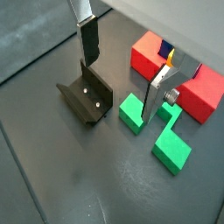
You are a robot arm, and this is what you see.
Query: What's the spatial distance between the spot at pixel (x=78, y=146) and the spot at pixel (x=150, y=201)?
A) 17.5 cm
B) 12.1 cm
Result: A
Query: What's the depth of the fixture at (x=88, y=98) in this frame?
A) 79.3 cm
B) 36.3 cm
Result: B
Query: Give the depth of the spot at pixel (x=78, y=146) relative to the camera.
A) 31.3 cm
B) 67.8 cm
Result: A
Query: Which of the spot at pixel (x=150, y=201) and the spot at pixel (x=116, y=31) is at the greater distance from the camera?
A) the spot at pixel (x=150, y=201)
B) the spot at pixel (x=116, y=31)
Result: B
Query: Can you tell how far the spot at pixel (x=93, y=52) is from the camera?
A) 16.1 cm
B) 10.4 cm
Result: A
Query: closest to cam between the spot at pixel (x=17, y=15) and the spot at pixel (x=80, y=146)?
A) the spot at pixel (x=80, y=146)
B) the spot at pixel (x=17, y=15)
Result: A
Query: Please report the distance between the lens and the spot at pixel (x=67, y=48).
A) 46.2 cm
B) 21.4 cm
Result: A
